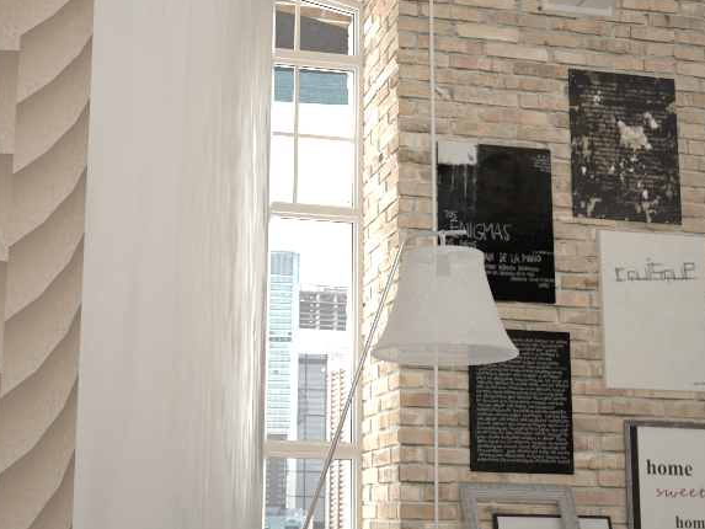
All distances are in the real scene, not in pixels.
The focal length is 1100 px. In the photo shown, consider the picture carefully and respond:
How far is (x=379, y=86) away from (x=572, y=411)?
6.33 ft

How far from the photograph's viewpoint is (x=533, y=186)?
5.50 meters

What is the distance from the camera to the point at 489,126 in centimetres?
553

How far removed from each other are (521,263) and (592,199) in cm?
53

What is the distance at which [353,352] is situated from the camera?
5.80 m

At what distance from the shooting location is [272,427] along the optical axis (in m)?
5.62

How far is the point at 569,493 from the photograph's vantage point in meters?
5.17

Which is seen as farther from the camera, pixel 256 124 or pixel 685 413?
pixel 685 413

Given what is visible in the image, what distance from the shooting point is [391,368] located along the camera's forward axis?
5250 mm

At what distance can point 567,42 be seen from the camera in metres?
5.75

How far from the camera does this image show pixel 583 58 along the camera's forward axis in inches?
227

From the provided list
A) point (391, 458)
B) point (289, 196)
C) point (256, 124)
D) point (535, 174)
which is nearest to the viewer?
point (256, 124)

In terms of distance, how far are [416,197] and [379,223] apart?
34cm

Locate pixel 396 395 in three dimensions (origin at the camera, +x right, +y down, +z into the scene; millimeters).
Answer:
(207, 615, 5150)

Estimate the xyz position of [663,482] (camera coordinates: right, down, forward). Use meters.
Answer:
(1.48, 1.05, 5.34)

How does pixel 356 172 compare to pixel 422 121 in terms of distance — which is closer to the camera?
pixel 422 121

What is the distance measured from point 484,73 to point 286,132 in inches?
44.0

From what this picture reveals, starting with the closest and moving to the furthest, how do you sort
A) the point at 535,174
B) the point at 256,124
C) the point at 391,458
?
the point at 256,124 → the point at 391,458 → the point at 535,174

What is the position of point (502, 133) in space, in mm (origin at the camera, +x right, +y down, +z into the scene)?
(740, -647, 5543)

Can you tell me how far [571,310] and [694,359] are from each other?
0.66 metres

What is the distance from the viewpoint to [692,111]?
5.85 m

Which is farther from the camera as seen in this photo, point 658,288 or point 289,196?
point 289,196

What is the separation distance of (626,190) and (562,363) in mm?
972
